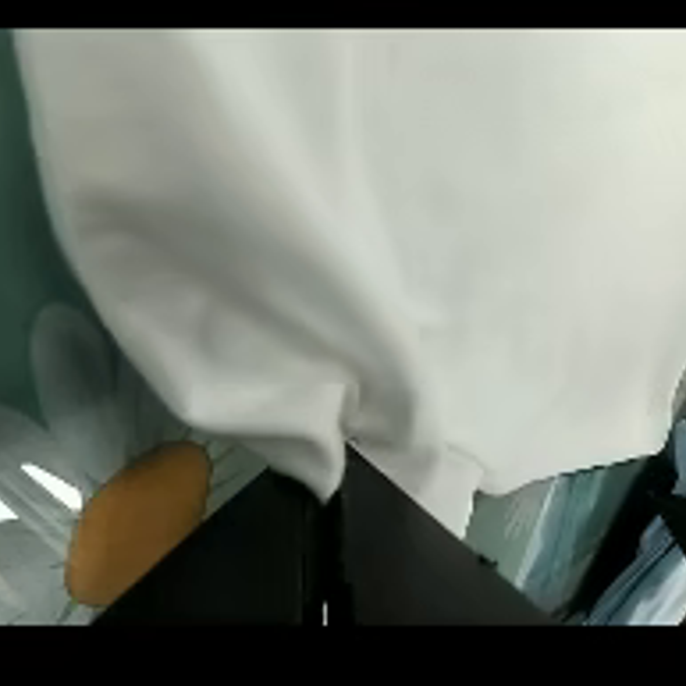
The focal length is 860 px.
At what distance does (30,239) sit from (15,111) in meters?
0.02

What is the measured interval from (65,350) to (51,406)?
0.033ft

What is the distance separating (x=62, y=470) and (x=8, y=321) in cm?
3.3

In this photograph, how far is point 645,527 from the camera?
78.3cm

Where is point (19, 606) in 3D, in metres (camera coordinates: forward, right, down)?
(0.152, -0.058, 0.047)

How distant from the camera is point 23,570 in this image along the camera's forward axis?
0.491 feet

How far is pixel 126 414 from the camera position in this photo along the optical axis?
6.06 inches

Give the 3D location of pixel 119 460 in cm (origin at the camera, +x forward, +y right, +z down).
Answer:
(15.7, -4.1, 2.2)

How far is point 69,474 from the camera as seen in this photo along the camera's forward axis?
0.487ft

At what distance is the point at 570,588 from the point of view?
0.65m

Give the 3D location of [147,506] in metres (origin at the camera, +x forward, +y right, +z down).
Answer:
(0.169, -0.039, 0.033)

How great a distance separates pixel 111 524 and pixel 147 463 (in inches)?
0.52

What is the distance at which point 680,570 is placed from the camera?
0.76m

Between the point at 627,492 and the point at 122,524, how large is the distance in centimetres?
57.9

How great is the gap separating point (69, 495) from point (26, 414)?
22mm

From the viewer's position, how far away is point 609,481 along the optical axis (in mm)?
604

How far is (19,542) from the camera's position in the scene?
5.75 inches

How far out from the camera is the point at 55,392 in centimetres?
13.8
